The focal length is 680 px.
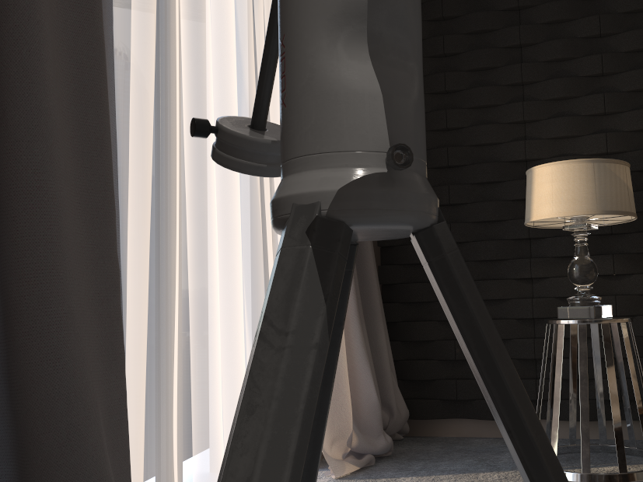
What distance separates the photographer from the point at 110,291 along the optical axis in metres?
1.06

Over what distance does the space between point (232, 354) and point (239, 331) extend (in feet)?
0.21

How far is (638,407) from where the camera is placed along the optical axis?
97.7 inches

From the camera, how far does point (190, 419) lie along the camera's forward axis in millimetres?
1722

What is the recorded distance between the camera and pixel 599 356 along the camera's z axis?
9.38 feet

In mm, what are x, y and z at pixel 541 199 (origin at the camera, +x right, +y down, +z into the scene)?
(883, -169, 2665)

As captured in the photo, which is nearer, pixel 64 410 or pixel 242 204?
pixel 64 410

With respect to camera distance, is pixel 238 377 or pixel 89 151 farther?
pixel 238 377

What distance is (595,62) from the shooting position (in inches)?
127

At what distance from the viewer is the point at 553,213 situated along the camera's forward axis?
8.57 feet

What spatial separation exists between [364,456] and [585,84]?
6.81 feet

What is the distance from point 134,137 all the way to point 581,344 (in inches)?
73.1

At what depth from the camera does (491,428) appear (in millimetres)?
3378

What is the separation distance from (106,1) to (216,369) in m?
0.88

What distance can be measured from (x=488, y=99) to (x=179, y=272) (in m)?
2.23

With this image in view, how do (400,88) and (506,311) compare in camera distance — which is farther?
(506,311)

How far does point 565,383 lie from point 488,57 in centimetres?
170

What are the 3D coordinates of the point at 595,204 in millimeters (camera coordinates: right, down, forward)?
(1059, -145, 2540)

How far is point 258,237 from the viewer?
2.12 meters

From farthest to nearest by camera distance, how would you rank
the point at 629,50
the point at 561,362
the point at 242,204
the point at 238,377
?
the point at 629,50, the point at 561,362, the point at 242,204, the point at 238,377

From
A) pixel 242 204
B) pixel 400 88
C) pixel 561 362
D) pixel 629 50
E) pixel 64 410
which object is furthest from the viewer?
pixel 629 50

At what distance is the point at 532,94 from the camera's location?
3375 mm

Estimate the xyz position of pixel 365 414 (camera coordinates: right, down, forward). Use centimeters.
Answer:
(19, 75, 295)
